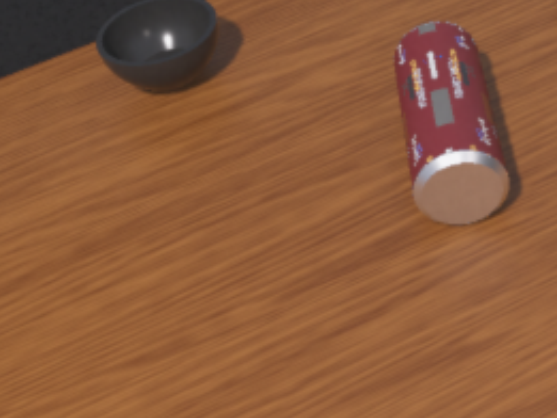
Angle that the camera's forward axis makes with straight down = 49°
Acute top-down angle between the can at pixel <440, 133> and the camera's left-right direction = 89°
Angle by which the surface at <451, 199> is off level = 90°
